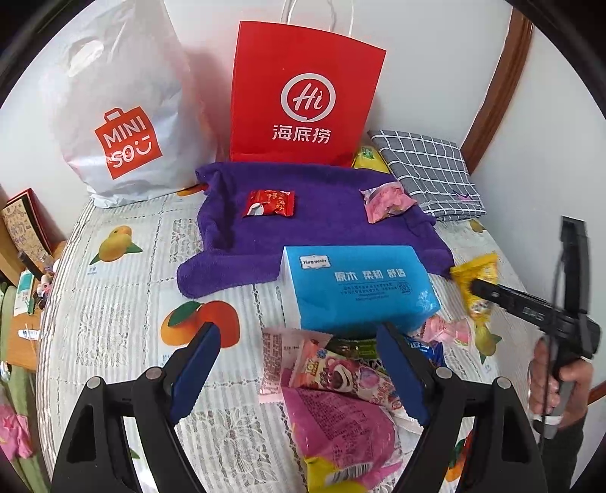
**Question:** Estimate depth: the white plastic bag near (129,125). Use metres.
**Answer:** 0.20 m

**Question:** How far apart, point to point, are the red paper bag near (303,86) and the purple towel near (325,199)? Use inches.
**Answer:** 7 in

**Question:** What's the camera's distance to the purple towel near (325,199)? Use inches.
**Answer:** 15 in

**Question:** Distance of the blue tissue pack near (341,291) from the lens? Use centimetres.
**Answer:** 19 cm

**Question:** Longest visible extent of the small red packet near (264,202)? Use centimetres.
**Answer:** 7 cm

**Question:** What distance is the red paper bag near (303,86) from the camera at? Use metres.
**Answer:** 0.27 m

